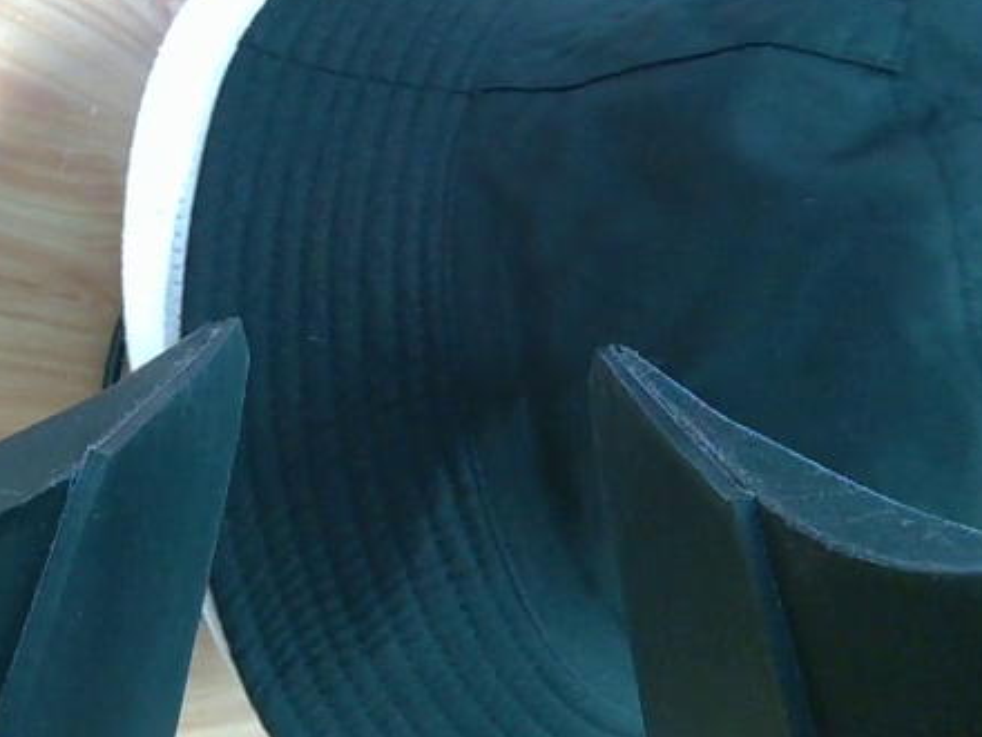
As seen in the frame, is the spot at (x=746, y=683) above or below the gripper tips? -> below
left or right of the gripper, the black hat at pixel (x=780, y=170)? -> right
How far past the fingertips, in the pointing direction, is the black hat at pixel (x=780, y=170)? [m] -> around 0.027 m
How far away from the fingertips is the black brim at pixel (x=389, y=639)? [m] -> around 0.063 m
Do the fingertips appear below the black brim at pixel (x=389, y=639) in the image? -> no
